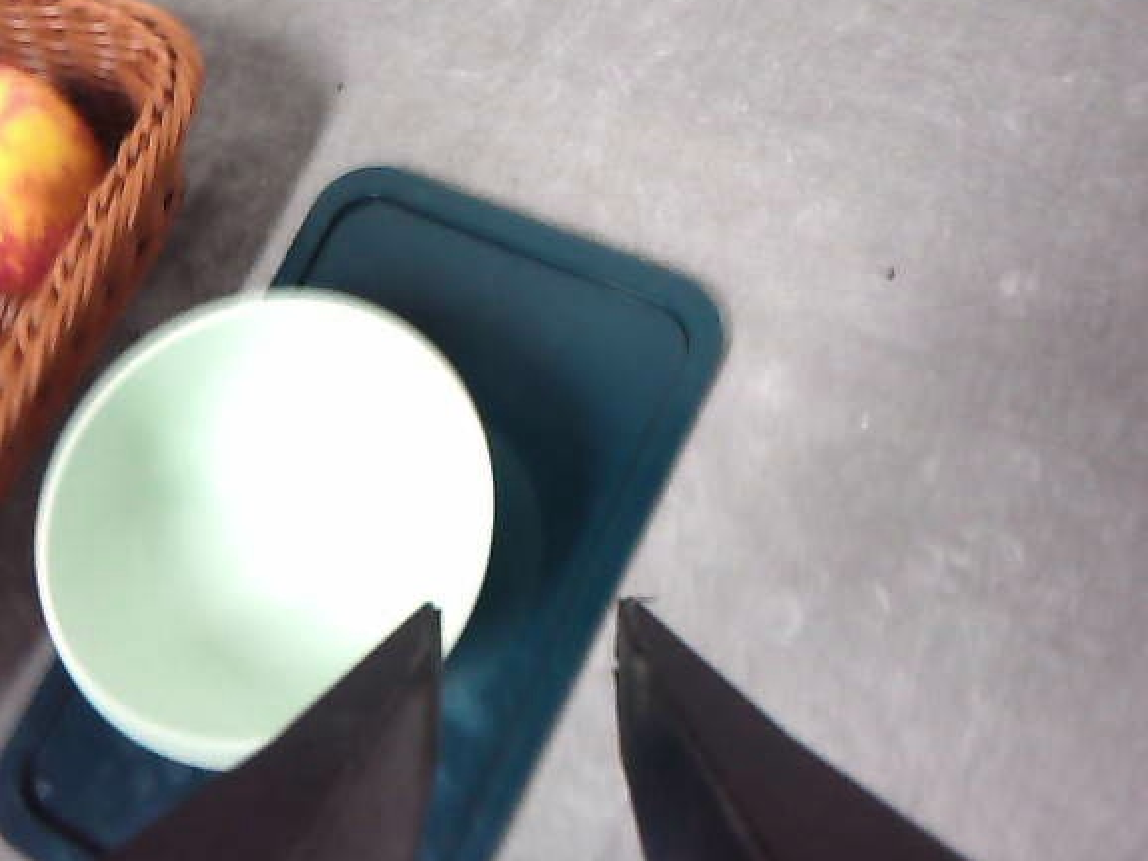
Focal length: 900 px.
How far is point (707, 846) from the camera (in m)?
0.080
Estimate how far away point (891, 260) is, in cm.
31.6
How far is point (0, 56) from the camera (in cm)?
35.1
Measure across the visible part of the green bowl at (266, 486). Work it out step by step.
True size ≈ 13.5 cm
Opposite edges: (48, 626), (470, 399)
Size in the image = √((470 − 48)² + (626 − 399)²) = 479 px
